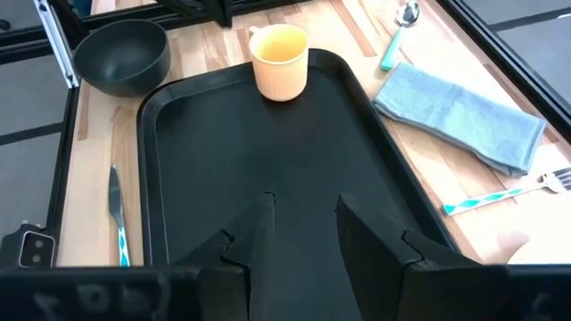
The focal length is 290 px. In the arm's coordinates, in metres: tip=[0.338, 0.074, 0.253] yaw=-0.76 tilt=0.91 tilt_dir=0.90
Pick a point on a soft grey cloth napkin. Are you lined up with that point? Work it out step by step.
Soft grey cloth napkin: at (491, 128)
Where the gripper would land, going straight down: (318, 295)
Gap right in the image: about 0.266 m
Gap up in the image: about 0.220 m
Image right, in the arm's axes = (cos(yaw), sin(yaw)) = (cos(-0.76), sin(-0.76)) = (0.725, -0.689)
Image up, in the arm's axes = (-sin(yaw), cos(yaw)) = (0.689, 0.725)
Move = gap right * image right + gap up * image up = 0.266 * (0.725, -0.689) + 0.220 * (0.689, 0.725) = (0.344, -0.024) m
New position = tip + move = (0.338, 0.074) + (0.344, -0.024) = (0.682, 0.050) m
Length of the move = sqrt(0.344^2 + (-0.024)^2) = 0.345 m
Lined up (within 0.02 m)? 0.345 >= 0.02, so no
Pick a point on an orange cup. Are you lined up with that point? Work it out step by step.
Orange cup: at (278, 40)
Where the gripper would land, going straight down: (318, 295)
Gap right in the image: about -0.041 m
Gap up in the image: about 0.352 m
Image right, in the arm's axes = (cos(yaw), sin(yaw)) = (cos(-0.76), sin(-0.76)) = (0.725, -0.689)
Image up, in the arm's axes = (-sin(yaw), cos(yaw)) = (0.689, 0.725)
Move = gap right * image right + gap up * image up = -0.041 * (0.725, -0.689) + 0.352 * (0.689, 0.725) = (0.213, 0.283) m
New position = tip + move = (0.338, 0.074) + (0.213, 0.283) = (0.551, 0.357) m
Length of the move = sqrt(0.213^2 + 0.283^2) = 0.354 m
Lined up (within 0.02 m)? 0.354 >= 0.02, so no
